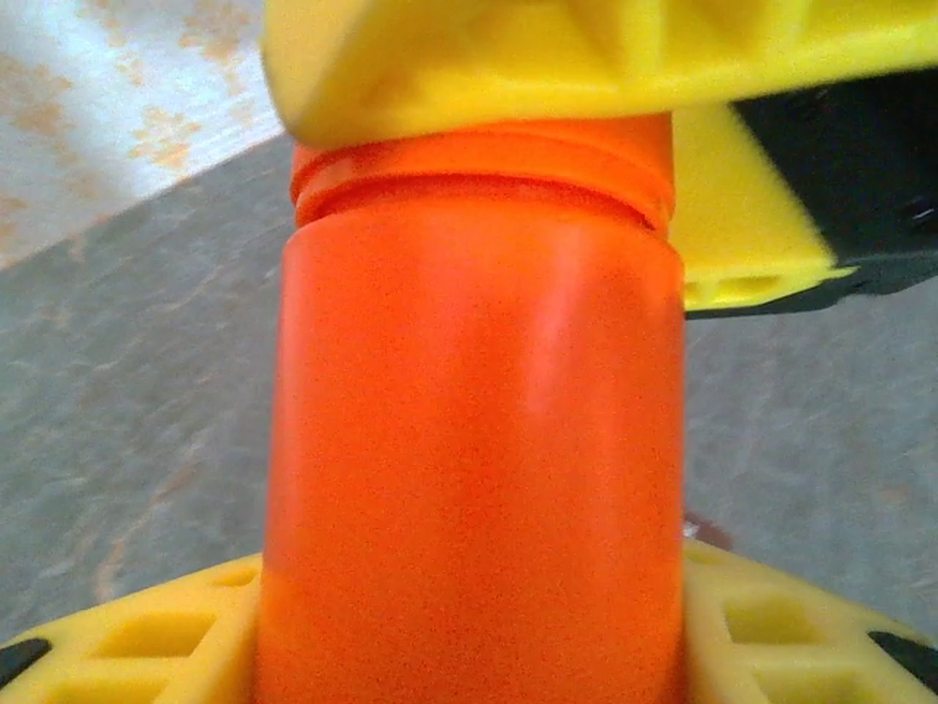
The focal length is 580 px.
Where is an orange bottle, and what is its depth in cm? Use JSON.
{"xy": [474, 527], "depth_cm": 5.6}
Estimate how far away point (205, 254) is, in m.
0.427
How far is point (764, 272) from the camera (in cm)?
8.9
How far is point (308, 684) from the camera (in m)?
0.060
